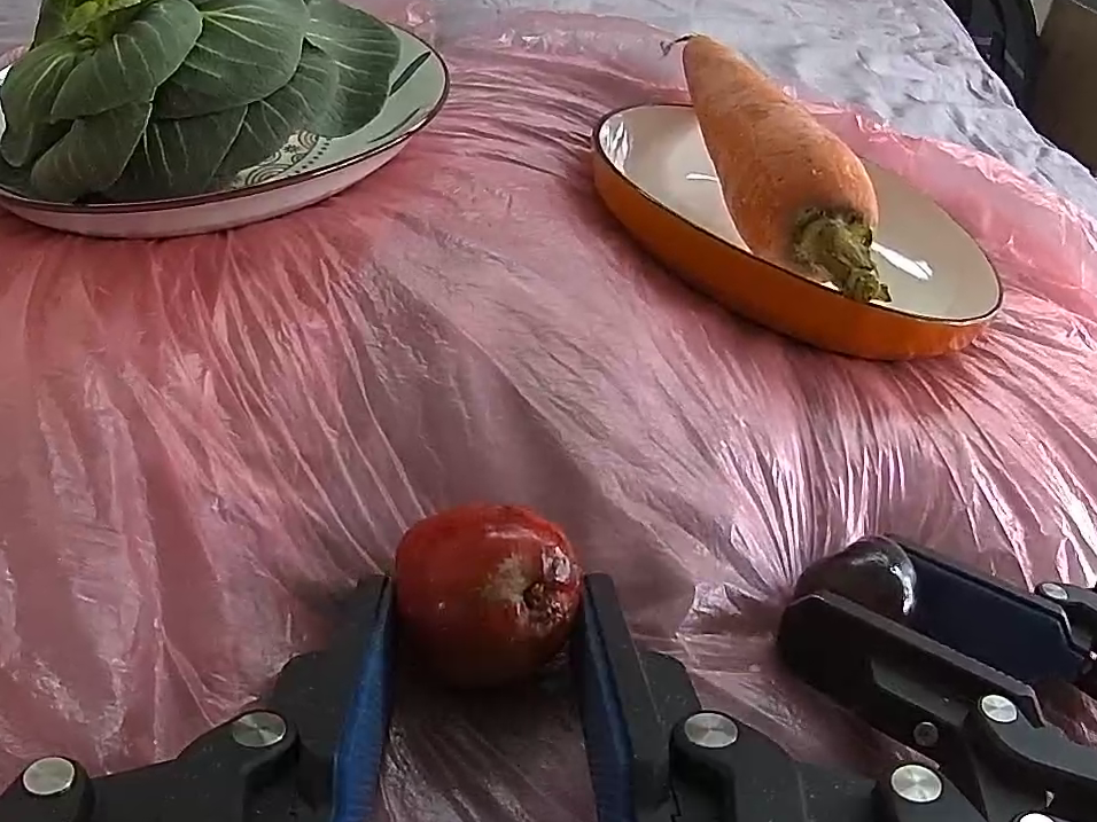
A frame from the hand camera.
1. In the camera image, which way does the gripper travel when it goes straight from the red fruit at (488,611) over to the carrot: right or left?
right
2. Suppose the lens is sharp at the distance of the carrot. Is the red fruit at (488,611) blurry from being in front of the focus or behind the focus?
in front of the focus
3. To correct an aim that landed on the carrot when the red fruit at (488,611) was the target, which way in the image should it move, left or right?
left
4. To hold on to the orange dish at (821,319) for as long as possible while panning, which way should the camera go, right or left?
right
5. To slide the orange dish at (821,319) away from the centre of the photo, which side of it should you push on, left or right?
left
